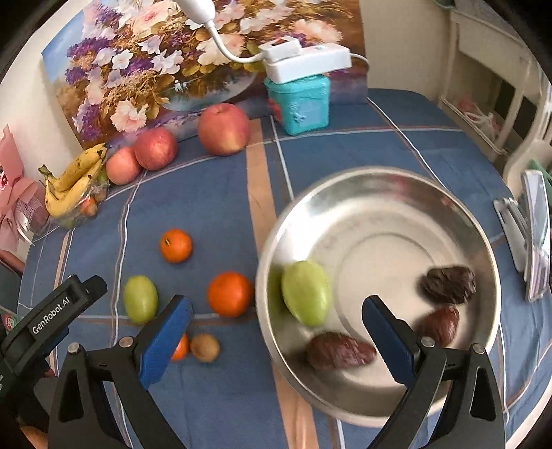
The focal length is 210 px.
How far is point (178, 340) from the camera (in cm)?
8.7
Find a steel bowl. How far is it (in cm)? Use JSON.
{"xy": [376, 226], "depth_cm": 19.9}
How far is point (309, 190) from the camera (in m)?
0.193
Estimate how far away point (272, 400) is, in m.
0.139
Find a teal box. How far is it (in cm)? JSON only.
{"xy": [299, 103], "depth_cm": 24.4}
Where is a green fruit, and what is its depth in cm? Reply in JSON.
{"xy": [305, 286], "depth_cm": 15.1}
